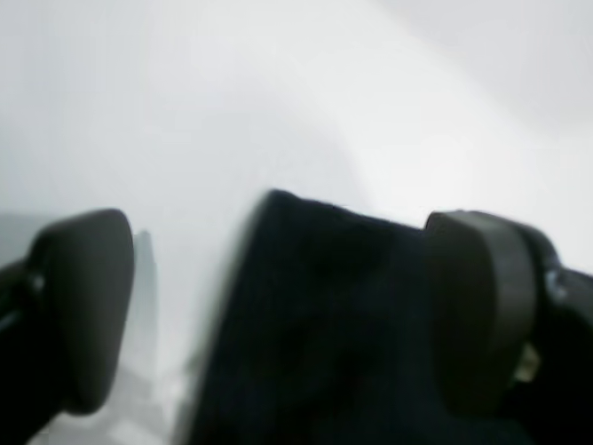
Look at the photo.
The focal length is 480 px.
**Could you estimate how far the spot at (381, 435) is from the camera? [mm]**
Somewhere near 132 millimetres.

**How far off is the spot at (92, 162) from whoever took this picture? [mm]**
Estimated at 131 millimetres.

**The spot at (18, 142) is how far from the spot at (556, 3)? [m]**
Straight line: 0.158 metres.

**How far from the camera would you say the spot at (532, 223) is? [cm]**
Close to 14.1 centimetres.

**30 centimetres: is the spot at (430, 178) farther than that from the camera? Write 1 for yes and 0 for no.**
0

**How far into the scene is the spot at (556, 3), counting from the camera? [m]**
Looks like 0.146 metres.

